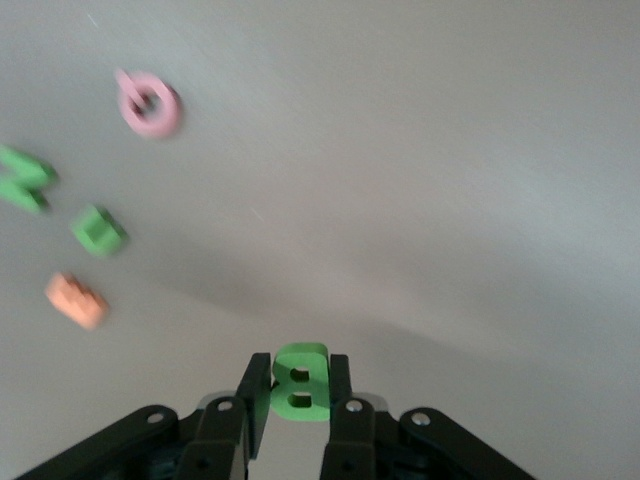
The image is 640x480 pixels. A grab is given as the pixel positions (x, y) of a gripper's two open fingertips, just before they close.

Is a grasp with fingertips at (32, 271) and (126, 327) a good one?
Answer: Yes

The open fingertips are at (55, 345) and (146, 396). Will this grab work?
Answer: No

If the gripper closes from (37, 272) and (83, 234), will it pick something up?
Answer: No

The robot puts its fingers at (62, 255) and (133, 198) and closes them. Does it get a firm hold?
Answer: Yes

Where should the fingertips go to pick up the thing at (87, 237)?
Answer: [[77, 252], [123, 210]]

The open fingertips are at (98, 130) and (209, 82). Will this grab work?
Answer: Yes

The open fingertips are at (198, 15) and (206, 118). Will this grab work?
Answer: No

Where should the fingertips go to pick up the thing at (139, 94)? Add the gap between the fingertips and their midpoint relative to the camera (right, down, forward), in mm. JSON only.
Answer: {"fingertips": [[142, 151], [159, 60]], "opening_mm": 54, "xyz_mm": [-103, -82, 230]}

